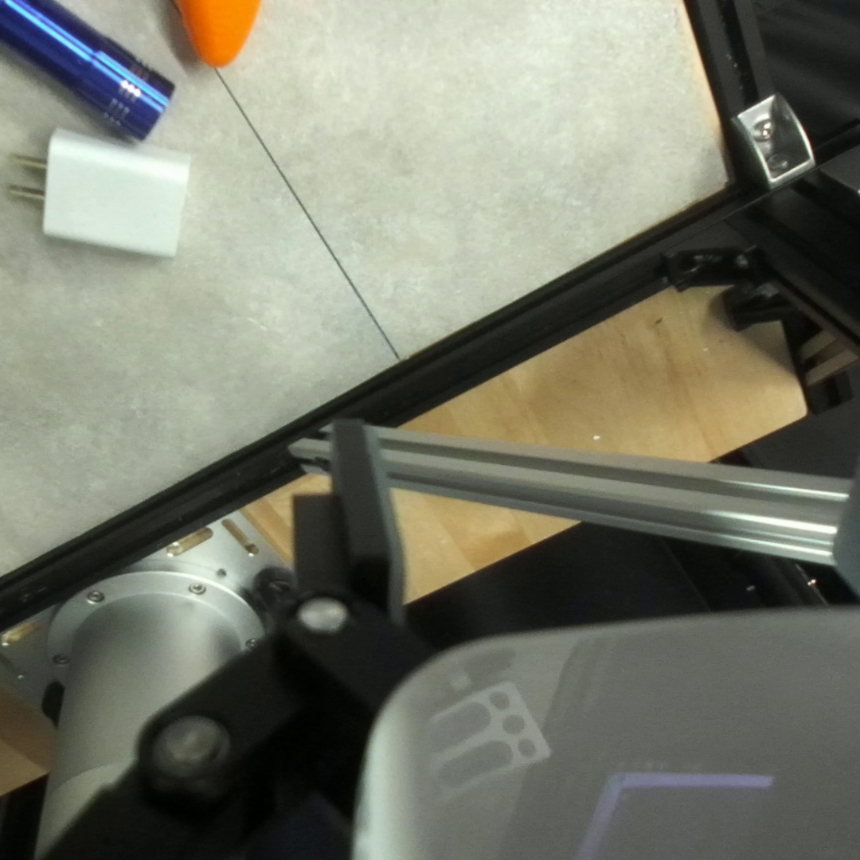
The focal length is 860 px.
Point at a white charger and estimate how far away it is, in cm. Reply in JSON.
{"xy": [111, 195], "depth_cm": 32.5}
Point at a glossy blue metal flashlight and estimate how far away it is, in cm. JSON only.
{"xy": [36, 43], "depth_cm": 30.1}
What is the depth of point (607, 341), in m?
0.409
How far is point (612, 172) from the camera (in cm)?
36.0
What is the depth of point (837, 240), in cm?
31.7
